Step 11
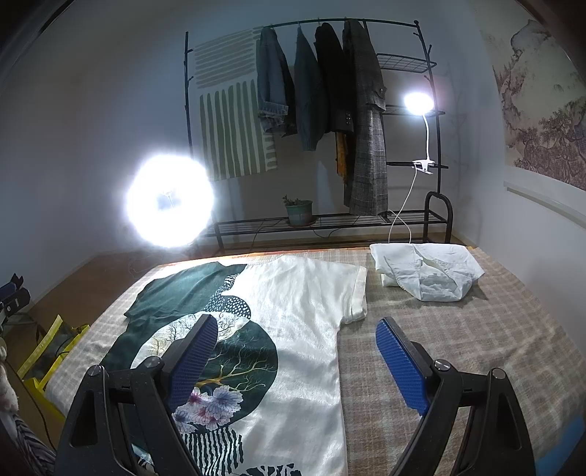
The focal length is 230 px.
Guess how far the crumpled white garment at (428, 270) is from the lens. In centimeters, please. about 45 cm
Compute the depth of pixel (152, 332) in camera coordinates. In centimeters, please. about 39 cm
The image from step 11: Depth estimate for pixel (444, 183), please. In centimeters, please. about 136 cm
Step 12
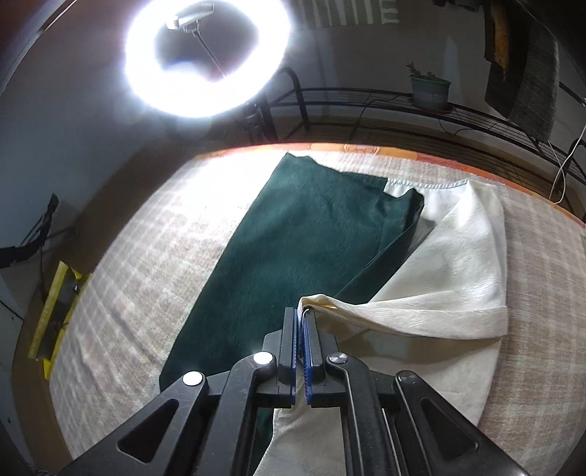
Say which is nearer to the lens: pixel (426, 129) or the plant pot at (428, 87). the plant pot at (428, 87)
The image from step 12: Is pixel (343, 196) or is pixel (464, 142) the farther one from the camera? pixel (464, 142)
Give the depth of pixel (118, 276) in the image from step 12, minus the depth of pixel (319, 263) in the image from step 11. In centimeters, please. -32 cm
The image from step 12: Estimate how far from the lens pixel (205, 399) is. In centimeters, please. about 6 cm
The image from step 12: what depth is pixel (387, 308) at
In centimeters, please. about 12 cm
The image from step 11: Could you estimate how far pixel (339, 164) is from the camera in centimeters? about 103 cm
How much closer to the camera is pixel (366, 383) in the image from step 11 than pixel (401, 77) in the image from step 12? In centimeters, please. 50 cm
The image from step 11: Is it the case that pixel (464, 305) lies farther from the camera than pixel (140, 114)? no
